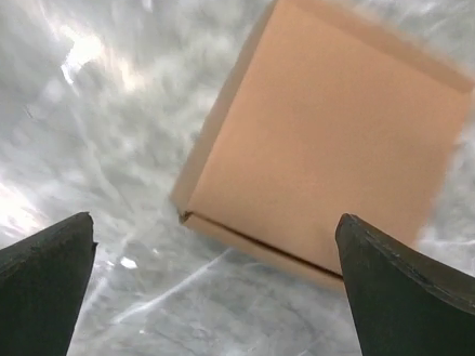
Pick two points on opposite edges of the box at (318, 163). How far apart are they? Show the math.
Physical size ~ 11.4 cm
Endpoints: (271, 263), (384, 28)
Size in pixels = sqrt((384 - 271)**2 + (263 - 28)**2) = 261 px
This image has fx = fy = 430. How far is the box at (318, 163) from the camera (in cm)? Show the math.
Distance from the camera = focal length * physical size / size in pixels = 430 * 11.4 / 261 = 18.8 cm
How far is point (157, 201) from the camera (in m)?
0.230
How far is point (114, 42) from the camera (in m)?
0.225
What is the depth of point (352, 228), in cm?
13.5
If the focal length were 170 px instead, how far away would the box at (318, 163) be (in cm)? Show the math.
Distance from the camera = focal length * physical size / size in pixels = 170 * 11.4 / 261 = 7.4 cm
